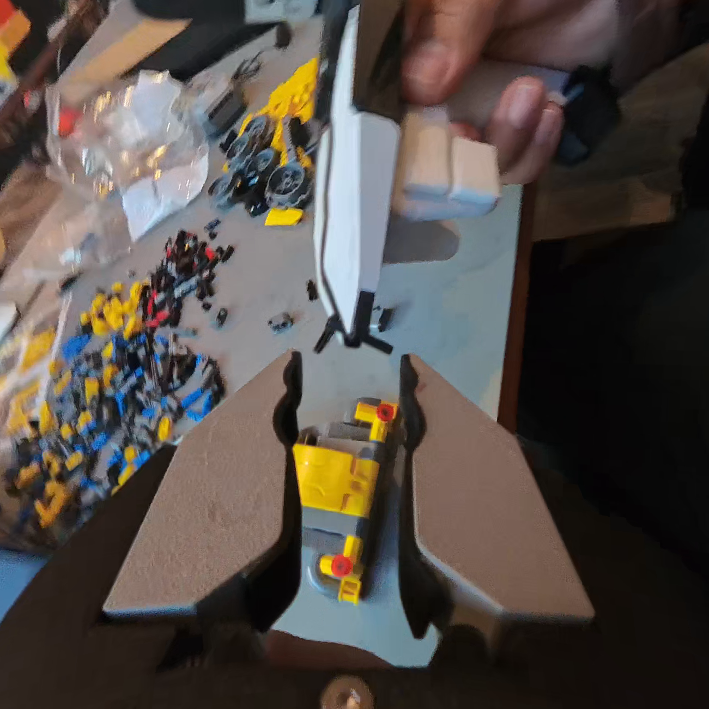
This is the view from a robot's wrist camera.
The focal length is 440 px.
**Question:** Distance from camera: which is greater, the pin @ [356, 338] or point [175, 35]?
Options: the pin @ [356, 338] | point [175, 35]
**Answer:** point [175, 35]

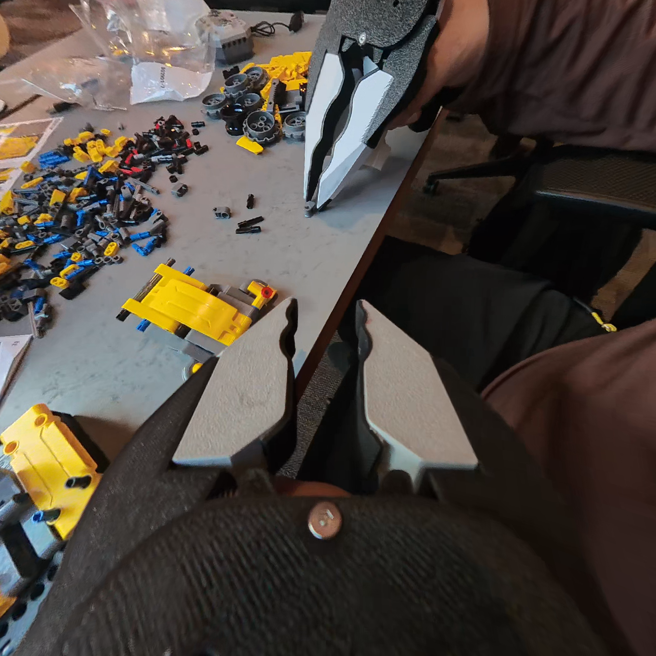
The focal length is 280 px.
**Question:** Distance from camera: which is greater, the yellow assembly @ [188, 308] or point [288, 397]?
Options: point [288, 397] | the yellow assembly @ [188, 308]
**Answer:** the yellow assembly @ [188, 308]

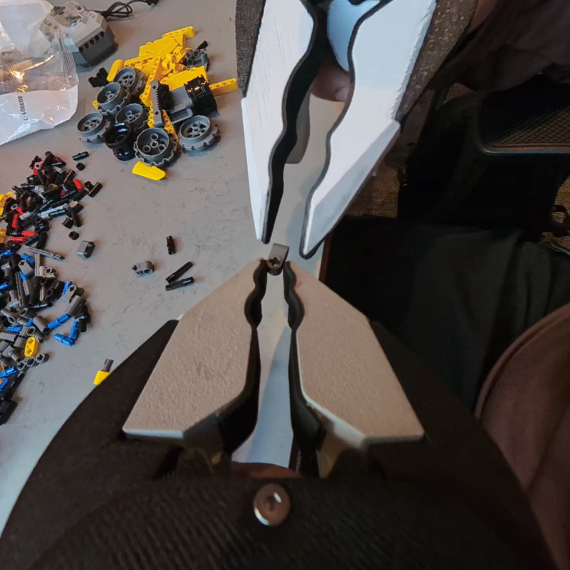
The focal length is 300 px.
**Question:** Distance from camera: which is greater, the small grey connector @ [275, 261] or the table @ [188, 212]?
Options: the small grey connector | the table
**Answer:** the table

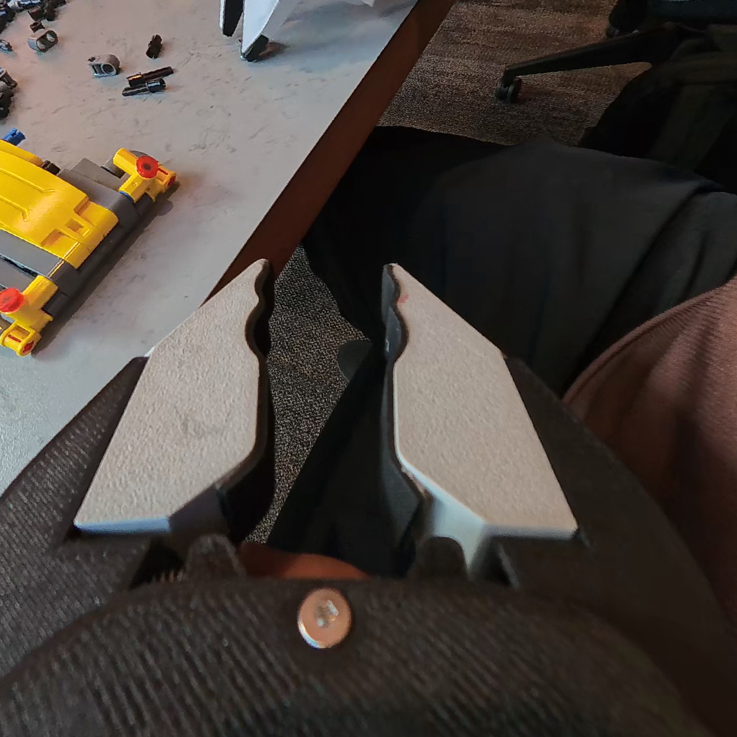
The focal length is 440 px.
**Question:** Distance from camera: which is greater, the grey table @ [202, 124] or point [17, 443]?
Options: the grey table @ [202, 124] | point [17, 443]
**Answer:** the grey table @ [202, 124]

